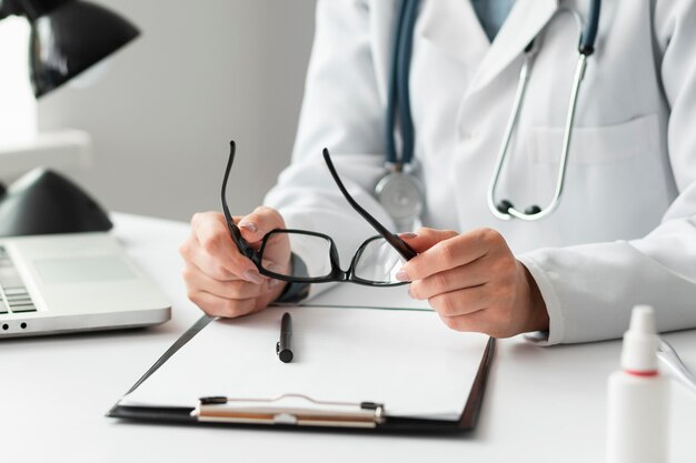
the black eyeglasses seen at (x=324, y=248) span across: 0.129 meters
the stethoscope chest piece seen at (x=400, y=198) width estimate: 0.041 meters
the clipboard metal clip seen at (x=289, y=412) estimated length: 0.118 meters
nearest to cam (the black eyeglasses seen at (x=324, y=248)|the clipboard seen at (x=304, y=405)): the clipboard
